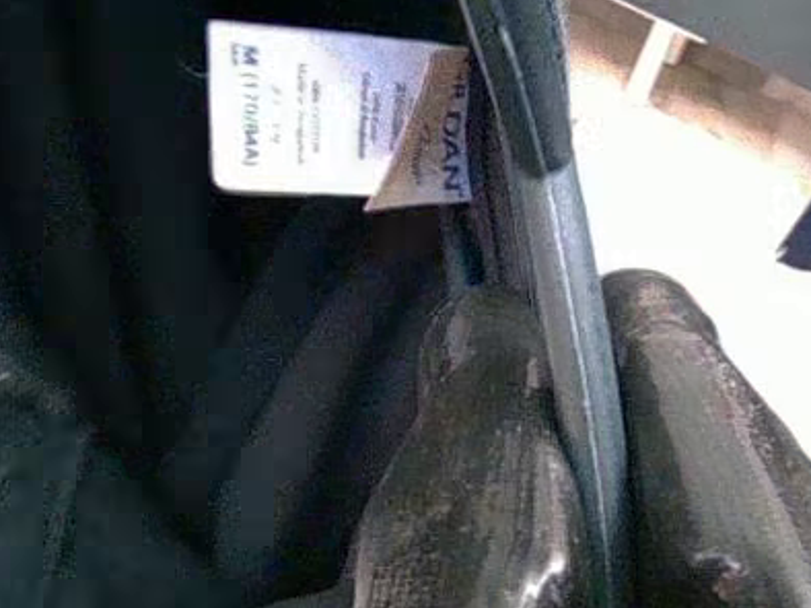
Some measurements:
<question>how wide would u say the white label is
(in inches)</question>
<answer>Around 0.9 inches</answer>
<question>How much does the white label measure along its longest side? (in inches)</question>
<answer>Around 1.3 inches</answer>
